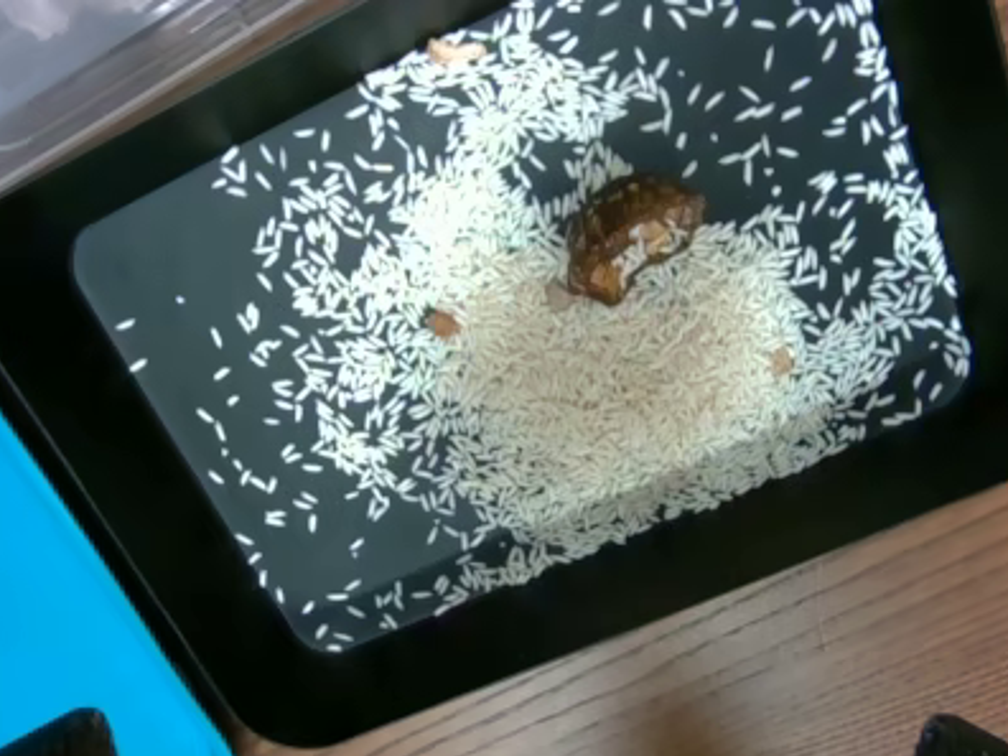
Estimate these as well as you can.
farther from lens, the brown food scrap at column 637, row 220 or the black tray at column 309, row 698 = the black tray
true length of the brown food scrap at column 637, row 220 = 4 centimetres
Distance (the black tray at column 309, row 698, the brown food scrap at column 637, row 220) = 19 centimetres
